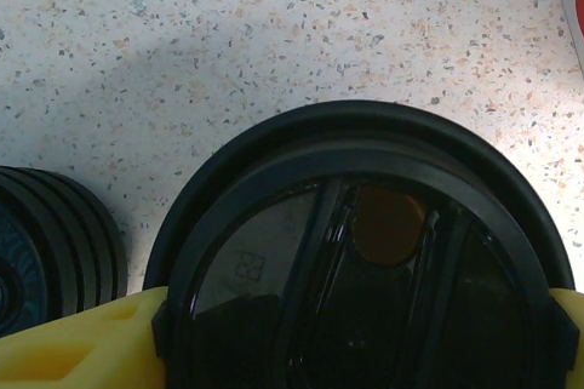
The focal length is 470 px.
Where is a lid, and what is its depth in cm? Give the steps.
Location: (359, 291)
Edge pixels: (170, 284), (547, 284)
Size in the image = 547 − 170 = 377 px
Physical size ≈ 6.7 cm
Depth = focal length × physical size / size in the image = 470 × 6.7 / 377 = 8.4 cm
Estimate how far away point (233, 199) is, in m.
0.083
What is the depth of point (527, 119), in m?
0.204
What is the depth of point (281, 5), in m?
0.208
